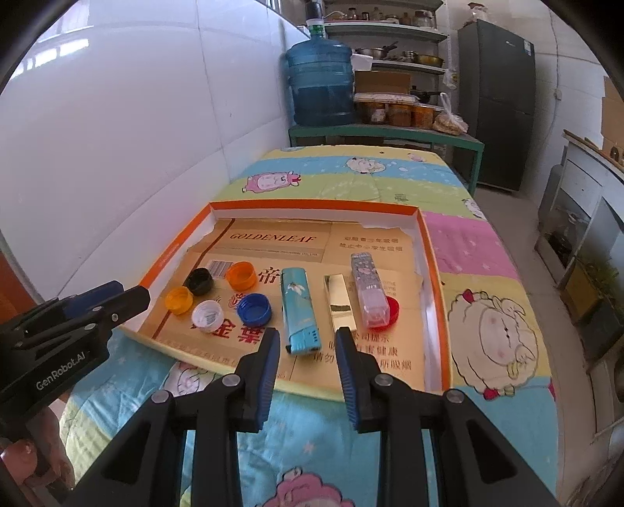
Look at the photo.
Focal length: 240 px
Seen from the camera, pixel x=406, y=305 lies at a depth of 207 mm.
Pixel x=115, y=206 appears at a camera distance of 230 mm.
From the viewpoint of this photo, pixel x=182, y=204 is 365 mm away.
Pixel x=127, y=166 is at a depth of 235 mm.
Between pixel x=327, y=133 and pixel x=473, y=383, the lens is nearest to pixel x=473, y=383.
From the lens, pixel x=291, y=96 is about 825 mm away.
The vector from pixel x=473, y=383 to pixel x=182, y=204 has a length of 467 mm.
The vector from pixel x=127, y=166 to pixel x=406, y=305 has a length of 385 mm.
